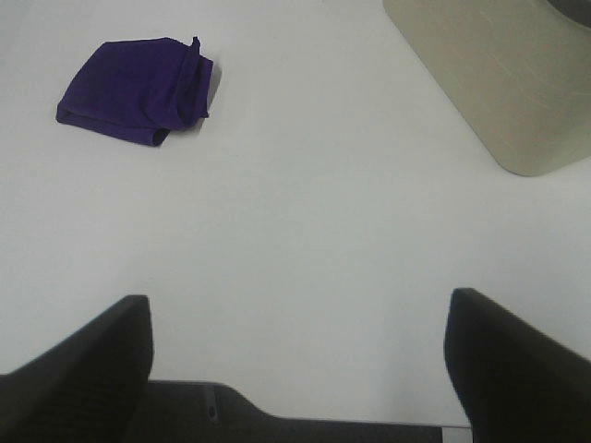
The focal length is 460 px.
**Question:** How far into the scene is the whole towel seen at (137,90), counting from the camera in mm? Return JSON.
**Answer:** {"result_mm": 555}

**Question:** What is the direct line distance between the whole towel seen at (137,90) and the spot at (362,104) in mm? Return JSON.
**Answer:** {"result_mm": 268}

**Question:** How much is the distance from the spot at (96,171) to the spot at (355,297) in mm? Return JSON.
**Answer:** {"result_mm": 317}

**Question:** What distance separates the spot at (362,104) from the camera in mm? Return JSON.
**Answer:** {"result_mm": 520}

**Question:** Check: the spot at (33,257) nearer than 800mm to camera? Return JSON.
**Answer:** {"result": true}

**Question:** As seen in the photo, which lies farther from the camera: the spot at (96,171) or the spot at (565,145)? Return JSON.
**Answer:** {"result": "spot at (96,171)"}

